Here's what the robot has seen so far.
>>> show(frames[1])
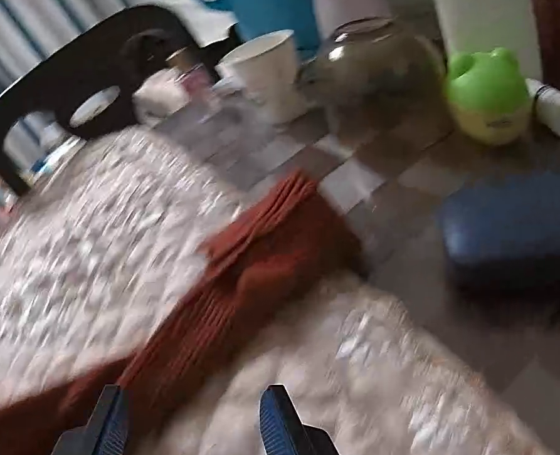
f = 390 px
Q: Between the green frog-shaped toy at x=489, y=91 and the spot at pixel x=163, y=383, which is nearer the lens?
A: The spot at pixel x=163, y=383
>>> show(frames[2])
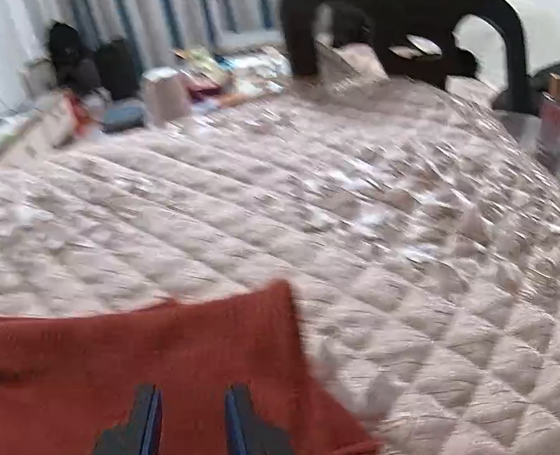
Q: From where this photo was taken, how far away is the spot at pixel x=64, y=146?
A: 2.446 metres
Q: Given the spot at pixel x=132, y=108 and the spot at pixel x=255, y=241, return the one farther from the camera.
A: The spot at pixel x=132, y=108
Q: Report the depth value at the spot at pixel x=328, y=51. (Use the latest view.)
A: 2.738 metres
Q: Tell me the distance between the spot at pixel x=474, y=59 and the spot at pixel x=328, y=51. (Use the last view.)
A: 1.167 metres
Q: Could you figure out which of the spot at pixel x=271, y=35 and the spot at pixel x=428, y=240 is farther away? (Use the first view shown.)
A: The spot at pixel x=271, y=35
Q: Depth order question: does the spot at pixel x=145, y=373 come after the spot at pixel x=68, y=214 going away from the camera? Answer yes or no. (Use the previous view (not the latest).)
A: No
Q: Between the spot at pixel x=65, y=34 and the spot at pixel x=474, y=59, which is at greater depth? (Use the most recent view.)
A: The spot at pixel x=65, y=34
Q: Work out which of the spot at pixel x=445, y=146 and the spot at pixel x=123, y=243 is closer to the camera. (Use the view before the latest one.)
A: The spot at pixel x=445, y=146
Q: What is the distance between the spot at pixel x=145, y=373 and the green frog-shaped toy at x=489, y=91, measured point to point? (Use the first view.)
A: 0.255 metres
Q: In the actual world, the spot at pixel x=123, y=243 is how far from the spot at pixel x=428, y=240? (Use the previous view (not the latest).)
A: 0.225 metres
